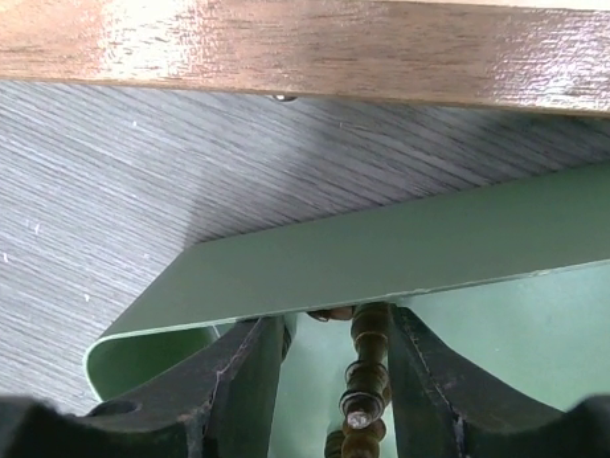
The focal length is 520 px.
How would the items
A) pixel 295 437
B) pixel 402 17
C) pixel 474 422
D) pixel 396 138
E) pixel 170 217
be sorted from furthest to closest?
pixel 295 437 → pixel 170 217 → pixel 396 138 → pixel 402 17 → pixel 474 422

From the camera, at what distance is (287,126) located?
0.162 metres

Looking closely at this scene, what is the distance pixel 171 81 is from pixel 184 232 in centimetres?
6.3

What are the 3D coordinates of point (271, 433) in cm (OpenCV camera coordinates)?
(-1.4, 8.6, 21.6)

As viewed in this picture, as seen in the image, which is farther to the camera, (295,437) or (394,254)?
(295,437)

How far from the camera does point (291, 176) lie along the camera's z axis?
0.169 m

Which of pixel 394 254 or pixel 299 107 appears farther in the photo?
pixel 299 107

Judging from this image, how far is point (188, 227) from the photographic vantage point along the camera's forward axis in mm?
185

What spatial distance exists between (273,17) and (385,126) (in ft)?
0.156

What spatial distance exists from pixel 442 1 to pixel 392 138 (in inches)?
1.85

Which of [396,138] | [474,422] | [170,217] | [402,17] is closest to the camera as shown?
[474,422]

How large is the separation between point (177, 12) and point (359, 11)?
1.74 inches

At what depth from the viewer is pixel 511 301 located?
170 mm

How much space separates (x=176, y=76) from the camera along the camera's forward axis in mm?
137

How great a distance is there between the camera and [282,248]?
0.159m

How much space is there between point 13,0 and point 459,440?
146mm

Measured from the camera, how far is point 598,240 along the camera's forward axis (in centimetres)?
10.8

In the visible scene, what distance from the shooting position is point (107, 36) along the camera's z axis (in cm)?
13.7

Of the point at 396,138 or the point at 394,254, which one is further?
the point at 396,138

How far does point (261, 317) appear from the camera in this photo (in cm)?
12.6

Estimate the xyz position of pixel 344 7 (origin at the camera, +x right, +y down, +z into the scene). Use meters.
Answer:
(0.009, -0.051, 0.121)

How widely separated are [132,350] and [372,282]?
0.079 meters

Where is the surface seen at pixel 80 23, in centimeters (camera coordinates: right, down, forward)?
(-5.7, -5.2, 13.7)
